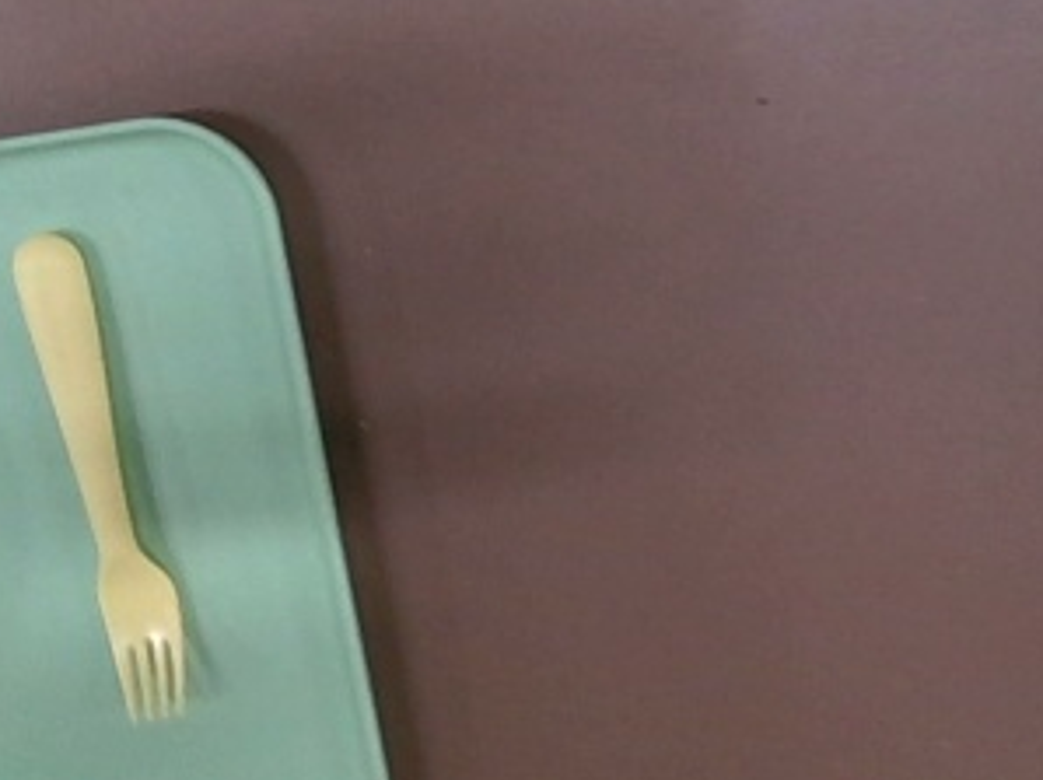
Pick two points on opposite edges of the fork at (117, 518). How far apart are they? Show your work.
True span ≈ 16.2 cm
Edge pixels: (44, 237), (168, 714)
Span in the image = √((168 − 44)² + (714 − 237)²) = 493 px
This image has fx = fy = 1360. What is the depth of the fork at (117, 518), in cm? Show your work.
Distance from the camera = focal length × true span ÷ span in the image = 1360 × 16.2 ÷ 493 = 44.7 cm
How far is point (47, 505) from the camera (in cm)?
43.3
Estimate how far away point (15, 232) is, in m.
0.410
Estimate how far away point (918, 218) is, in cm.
39.5
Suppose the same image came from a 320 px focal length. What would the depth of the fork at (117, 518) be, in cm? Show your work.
Distance from the camera = focal length × true span ÷ span in the image = 320 × 16.2 ÷ 493 = 10.5 cm
